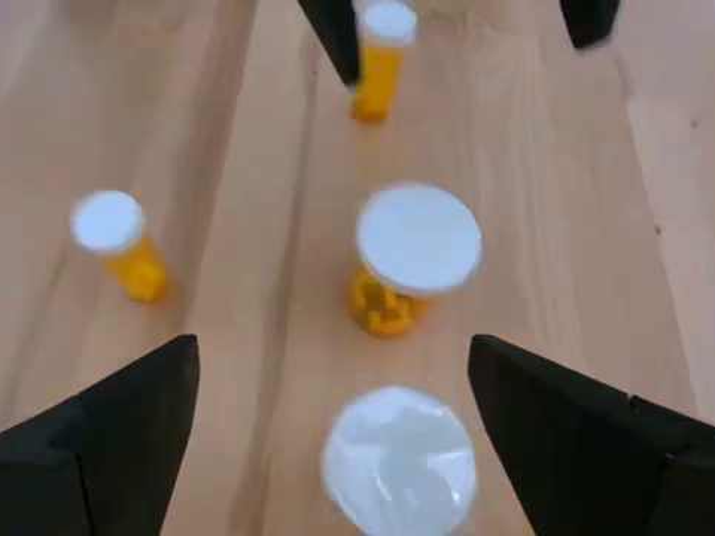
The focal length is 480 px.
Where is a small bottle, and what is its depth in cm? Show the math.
Position in the image: (107, 222)
Endpoints: (104, 264), (145, 225)
Size in pixels = √((145 - 104)² + (264 - 225)²) = 57 px
True size ≈ 2.3 cm
Depth = focal length · true size / size in pixels = 480 · 2.3 / 57 = 19.4 cm
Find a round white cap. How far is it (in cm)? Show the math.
Position in the image: (419, 230)
Endpoints: (356, 239), (480, 239)
Size in pixels = 480 - 356 = 124 px
True size ≈ 4.5 cm
Depth = focal length · true size / size in pixels = 480 · 4.5 / 124 = 17.4 cm
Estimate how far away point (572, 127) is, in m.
0.281
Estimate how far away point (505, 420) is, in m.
0.091
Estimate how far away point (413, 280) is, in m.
0.168
